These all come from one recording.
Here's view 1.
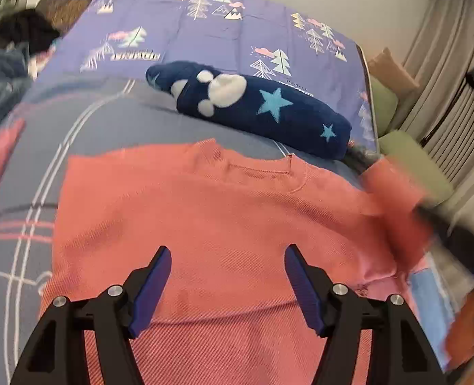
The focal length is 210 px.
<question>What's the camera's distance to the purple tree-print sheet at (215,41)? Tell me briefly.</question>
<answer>Its depth is about 24.7 in.</answer>
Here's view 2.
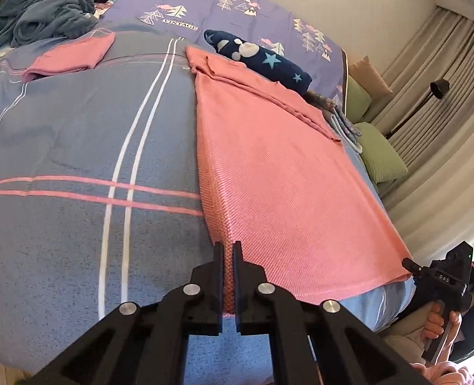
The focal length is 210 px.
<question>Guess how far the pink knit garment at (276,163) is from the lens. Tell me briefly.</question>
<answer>The camera is 8.8 in from the pink knit garment at (276,163).</answer>
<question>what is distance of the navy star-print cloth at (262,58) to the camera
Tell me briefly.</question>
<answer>20.8 in, roughly.</answer>
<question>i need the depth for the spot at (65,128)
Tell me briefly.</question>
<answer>It's about 5.4 in away.</answer>
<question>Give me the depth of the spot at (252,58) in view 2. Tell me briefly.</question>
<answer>20.9 in.</answer>
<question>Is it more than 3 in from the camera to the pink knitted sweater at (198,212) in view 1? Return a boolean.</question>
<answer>true</answer>
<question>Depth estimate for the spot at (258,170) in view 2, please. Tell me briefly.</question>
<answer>Roughly 7.8 in.</answer>
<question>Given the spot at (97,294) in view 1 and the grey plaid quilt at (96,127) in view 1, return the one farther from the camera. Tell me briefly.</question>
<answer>That would be the grey plaid quilt at (96,127) in view 1.</answer>
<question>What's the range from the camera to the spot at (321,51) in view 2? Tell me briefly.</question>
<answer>Roughly 43.8 in from the viewpoint.</answer>
